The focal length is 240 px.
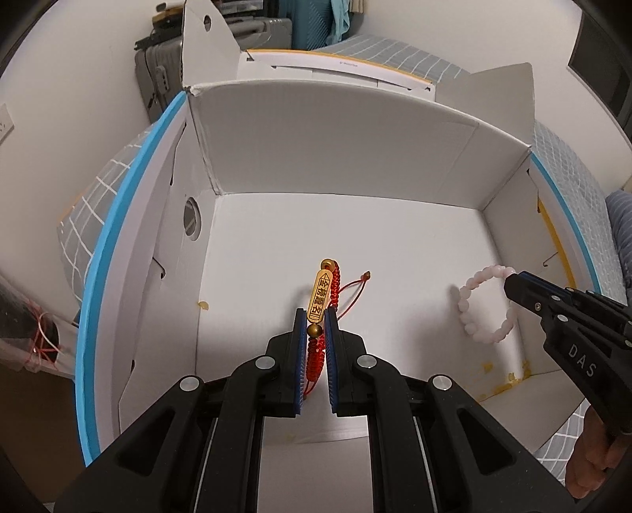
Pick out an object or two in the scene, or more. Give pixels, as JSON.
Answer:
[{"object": "red cord bracelet", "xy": [334, 292]}]

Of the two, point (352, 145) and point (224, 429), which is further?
point (352, 145)

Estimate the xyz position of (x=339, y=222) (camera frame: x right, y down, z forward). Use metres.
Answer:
(0.023, -0.035, 0.226)

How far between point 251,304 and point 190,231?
0.243 feet

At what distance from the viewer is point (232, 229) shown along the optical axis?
0.691 ft

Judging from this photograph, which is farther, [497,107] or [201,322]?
[497,107]

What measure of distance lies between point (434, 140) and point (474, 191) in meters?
0.103

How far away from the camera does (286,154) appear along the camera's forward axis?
0.190 metres

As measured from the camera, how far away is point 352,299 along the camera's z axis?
0.193 m

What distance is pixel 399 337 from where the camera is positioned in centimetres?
18.2

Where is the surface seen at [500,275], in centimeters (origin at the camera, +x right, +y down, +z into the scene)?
(14.4, 1.2, 14.8)

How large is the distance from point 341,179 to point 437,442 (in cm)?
21.7

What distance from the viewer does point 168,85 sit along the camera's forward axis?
1.294 ft

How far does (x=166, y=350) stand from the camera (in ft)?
0.381

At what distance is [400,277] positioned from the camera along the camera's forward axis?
207mm

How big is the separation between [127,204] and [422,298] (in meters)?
0.222

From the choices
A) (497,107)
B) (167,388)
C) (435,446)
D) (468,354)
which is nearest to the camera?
(435,446)

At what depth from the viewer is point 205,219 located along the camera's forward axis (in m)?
0.196
